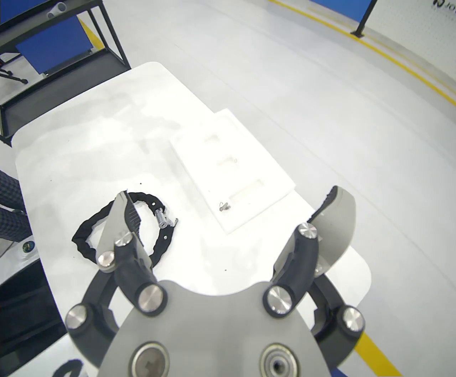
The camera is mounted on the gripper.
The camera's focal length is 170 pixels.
<question>which one is more distant the white foam tray or the keyhole</question>
<answer>white foam tray</answer>
<question>will need to grip the white foam tray, how wide is it
Use millimeters. Just the number.</question>
<answer>205</answer>
<question>Distance of the small key at [225, 206] relative to the white foam tray at [230, 168]? Use millimeters. Just the number.</question>
<answer>102</answer>
